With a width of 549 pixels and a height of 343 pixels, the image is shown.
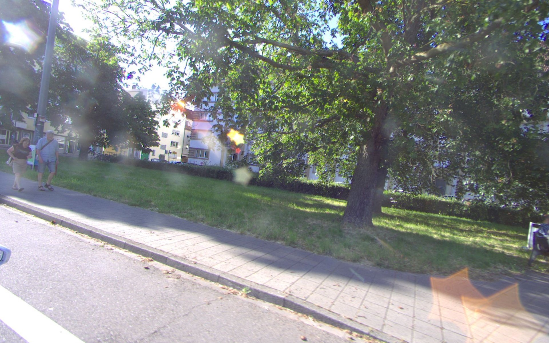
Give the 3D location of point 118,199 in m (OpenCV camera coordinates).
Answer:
(-4.74, 0.59, 8.51)

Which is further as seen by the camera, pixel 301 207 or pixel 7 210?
pixel 301 207

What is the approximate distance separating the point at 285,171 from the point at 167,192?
787 centimetres

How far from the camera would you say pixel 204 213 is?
758 centimetres

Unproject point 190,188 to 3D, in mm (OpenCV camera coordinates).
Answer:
(-4511, 483, 14857)

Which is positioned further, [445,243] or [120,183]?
[120,183]

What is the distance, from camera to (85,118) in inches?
1000

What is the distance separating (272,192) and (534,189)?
14499mm

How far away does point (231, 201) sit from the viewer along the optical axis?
11.2m

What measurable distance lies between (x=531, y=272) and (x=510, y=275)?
0.97m

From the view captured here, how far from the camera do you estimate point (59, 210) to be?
21.1ft

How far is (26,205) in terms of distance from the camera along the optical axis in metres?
6.65

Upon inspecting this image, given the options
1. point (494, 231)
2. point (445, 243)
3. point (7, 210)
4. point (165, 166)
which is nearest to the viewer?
point (7, 210)

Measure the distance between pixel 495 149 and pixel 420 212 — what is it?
33.3ft

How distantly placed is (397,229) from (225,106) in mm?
6810

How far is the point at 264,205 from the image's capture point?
40.6 ft

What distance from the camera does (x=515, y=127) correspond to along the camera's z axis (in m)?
6.78

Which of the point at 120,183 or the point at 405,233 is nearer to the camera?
the point at 405,233

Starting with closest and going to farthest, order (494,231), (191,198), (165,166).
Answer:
1. (191,198)
2. (494,231)
3. (165,166)

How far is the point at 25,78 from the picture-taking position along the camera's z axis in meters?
19.8

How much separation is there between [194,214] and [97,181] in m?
7.39

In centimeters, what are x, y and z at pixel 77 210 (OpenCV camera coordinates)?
(-472, 72, 673)

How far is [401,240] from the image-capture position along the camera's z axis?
7263mm
